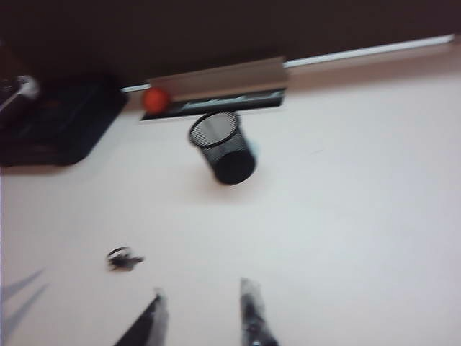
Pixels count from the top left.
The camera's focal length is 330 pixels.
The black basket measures 0.07 metres across.
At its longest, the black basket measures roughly 0.13 metres.
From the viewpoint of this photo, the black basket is 0.51 metres away.
